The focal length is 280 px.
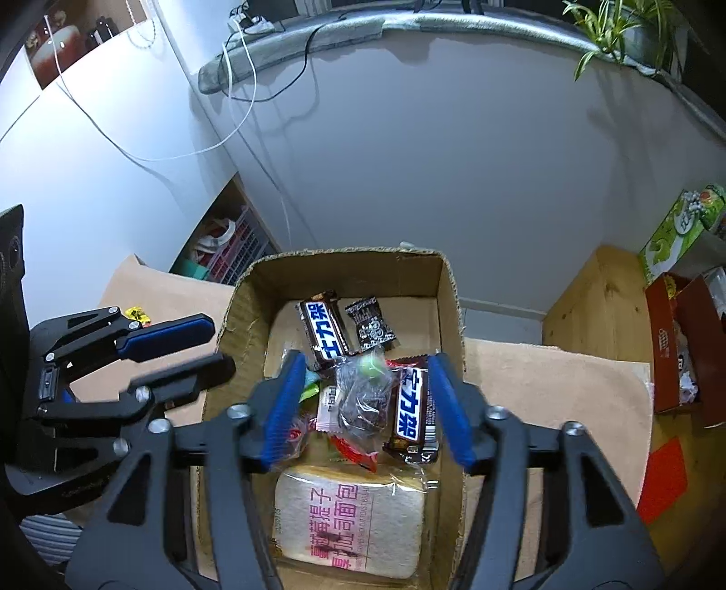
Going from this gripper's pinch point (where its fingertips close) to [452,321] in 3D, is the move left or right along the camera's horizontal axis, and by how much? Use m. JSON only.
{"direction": "right", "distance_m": 0.059}

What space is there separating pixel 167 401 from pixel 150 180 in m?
0.56

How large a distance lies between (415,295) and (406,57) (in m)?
0.39

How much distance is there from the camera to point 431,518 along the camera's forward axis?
5.79 inches

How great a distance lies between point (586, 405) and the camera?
167 millimetres

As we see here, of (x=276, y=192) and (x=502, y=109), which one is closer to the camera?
(x=502, y=109)

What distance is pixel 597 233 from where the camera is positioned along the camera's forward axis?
483 millimetres

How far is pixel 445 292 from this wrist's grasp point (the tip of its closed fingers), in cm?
9.8

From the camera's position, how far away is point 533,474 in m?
0.15

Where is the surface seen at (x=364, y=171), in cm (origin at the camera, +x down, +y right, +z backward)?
(-25.4, -0.1, -58.3)

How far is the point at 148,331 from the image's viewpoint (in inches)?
4.51

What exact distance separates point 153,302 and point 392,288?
0.33m

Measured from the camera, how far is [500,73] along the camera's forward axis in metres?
0.30

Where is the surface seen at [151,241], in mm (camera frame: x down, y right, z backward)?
(-97, -458, -471)

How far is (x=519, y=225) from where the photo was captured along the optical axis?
0.57 metres

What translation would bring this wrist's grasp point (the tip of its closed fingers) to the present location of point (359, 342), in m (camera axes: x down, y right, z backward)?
(0.010, -0.005, -0.102)

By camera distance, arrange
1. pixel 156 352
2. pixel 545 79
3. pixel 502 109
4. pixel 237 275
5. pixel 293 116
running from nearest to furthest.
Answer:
1. pixel 156 352
2. pixel 545 79
3. pixel 502 109
4. pixel 293 116
5. pixel 237 275

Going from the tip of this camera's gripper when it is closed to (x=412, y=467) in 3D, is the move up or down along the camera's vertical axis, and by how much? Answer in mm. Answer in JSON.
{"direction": "down", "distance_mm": 82}

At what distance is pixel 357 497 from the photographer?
134 millimetres

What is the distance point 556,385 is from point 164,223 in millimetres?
715

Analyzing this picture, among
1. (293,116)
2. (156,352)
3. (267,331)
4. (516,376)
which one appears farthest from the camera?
(293,116)

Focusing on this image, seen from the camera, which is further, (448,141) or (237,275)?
(237,275)

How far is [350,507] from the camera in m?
0.13

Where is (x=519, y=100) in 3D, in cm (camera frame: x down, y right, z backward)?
(-30.5, 25.4, -33.1)

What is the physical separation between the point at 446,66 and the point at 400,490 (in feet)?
1.71

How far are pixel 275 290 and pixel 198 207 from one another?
0.51 m

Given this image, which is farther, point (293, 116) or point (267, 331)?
point (293, 116)
